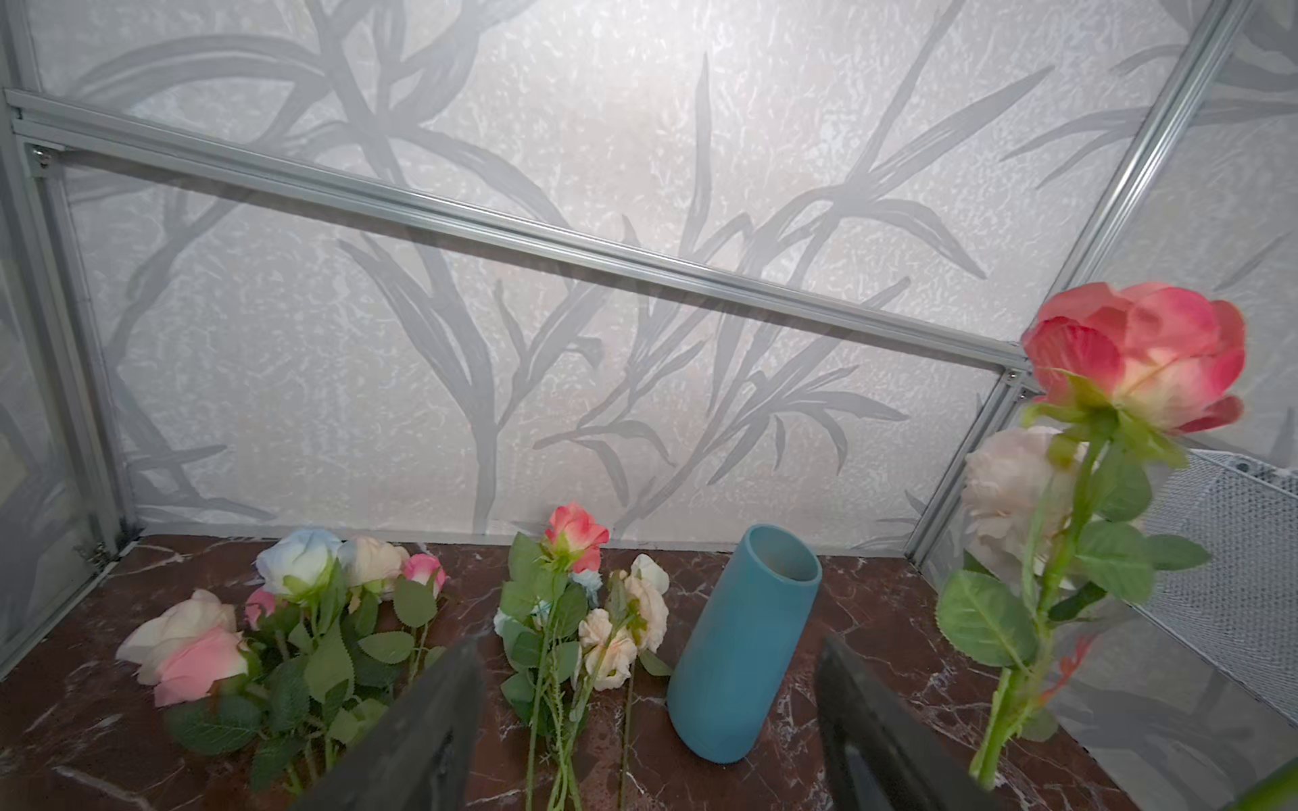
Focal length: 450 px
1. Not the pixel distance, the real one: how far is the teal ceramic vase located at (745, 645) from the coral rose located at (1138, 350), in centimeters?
The distance is about 32.5 cm.
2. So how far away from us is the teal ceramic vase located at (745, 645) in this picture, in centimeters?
It's roughly 39.9 cm from the lens.
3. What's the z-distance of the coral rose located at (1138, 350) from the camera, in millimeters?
Around 194 mm.
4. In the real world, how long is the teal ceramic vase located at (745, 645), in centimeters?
I'd put the teal ceramic vase located at (745, 645) at 22.3 cm.
